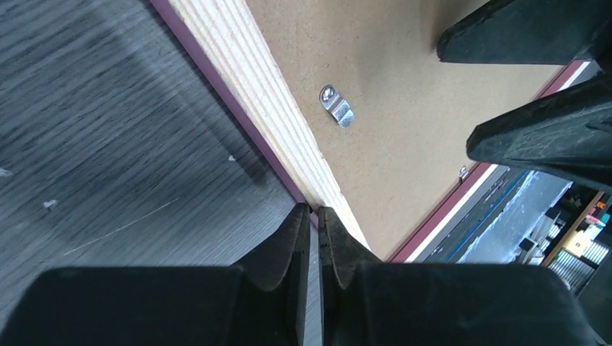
distance from camera to the spot at pixel (181, 8)? roughly 3.4 in
How far away from the viewer does the spot at pixel (435, 175) sit? roughly 9.7 in
How much distance separates the camera from the spot at pixel (300, 209)? roughly 5.3 in
The spot at pixel (78, 70) to the spot at pixel (23, 166), how far? roughly 1.1 in
nearer the camera? the spot at pixel (78, 70) or the spot at pixel (295, 178) the spot at pixel (78, 70)
How far is the spot at pixel (78, 162) from where the picture was taken? roughly 3.8 in
I'd like the distance from the camera to the spot at pixel (23, 166). roughly 3.5 in
